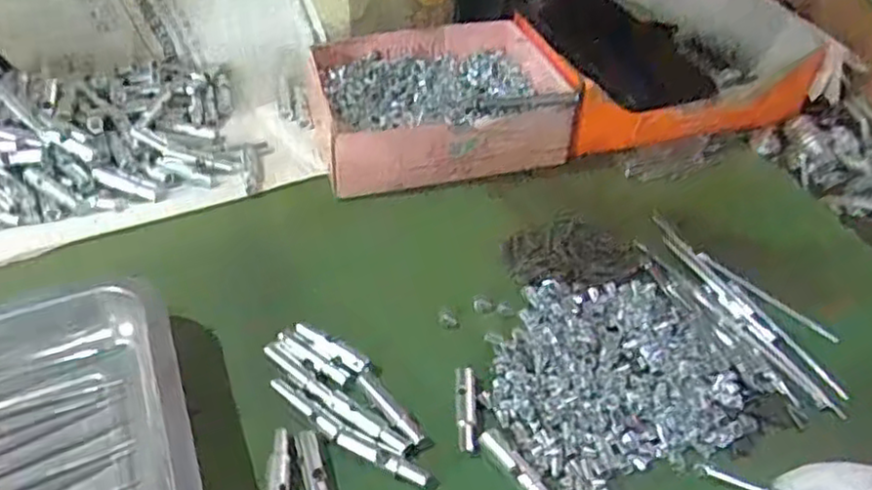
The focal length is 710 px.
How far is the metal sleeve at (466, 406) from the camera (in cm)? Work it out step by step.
Edge pixels: (465, 367), (468, 453)
Physical size ≈ 4.6 cm
Size in pixels = sqrt((468 - 465)^2 + (453 - 367)^2) = 86 px
Distance from the camera = focal length * physical size / size in pixels = 710 * 4.6 / 86 = 38.0 cm
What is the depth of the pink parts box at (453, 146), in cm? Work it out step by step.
Edge pixels: (314, 124), (571, 83)
Physical size ≈ 20.0 cm
Size in pixels = sqrt((571 - 314)^2 + (124 - 83)^2) = 260 px
Distance from the camera = focal length * physical size / size in pixels = 710 * 20.0 / 260 = 54.6 cm
